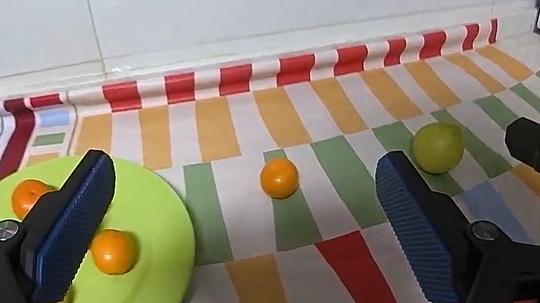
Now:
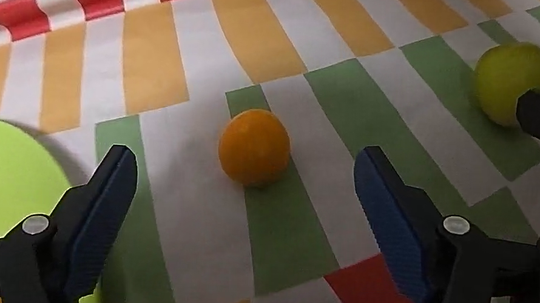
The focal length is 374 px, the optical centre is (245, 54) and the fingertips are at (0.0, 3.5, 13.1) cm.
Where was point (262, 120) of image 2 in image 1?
[284, 164]
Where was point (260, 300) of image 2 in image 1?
[279, 253]
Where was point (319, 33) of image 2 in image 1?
[321, 119]
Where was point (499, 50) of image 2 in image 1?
[430, 131]
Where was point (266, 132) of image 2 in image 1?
[286, 170]
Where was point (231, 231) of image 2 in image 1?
[264, 220]
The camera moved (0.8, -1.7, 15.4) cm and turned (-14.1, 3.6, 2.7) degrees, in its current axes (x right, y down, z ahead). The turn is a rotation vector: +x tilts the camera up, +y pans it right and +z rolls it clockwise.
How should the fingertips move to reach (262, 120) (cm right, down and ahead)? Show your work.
Same point in image 1: (284, 164)
Lens distortion: too large to triangulate
Depth ≈ 16.6 cm
Right of the camera = (x - centre x) × depth / focal length = (262 - 245) × 16.6 / 374 = 0.8 cm
Down from the camera = (y - centre y) × depth / focal length = (120 - 54) × 16.6 / 374 = 2.9 cm
From the fingertips = (right, down, depth) - fingertips = (0.8, 2.9, 16.6) - (0.0, 3.5, 13.1) = (0.8, -0.6, 3.5) cm
Is that point where the fingertips would close? no
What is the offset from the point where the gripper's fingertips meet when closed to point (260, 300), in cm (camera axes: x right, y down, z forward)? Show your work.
Same point in image 1: (279, 253)
Lens distortion: large, but it mostly cancels out here
With the camera's turn undone = (279, 253) rotated by (14.1, -3.6, -2.7) degrees = (260, 145)
Shift in y = 145 - 300 = -155 px
Pixels from centre = 145 - 54 = 91 px
Depth = (focal length × move down - pixels from centre × move ahead) / shift = (374 × (-1.7) - 91 × 15.4) / (-155) = (-635.8 - 1401.4) / (-155) = -2037.2 / (-155) = 13.1 cm
Right of the camera ≈ 0.6 cm
Down from the camera ≈ 10.2 cm
From the fingertips = (right, down, depth) - fingertips = (0.6, 10.2, 13.1) - (0.0, 3.5, 13.1) = (0.6, 6.7, 0.0) cm
Is that point where the fingertips would close? no
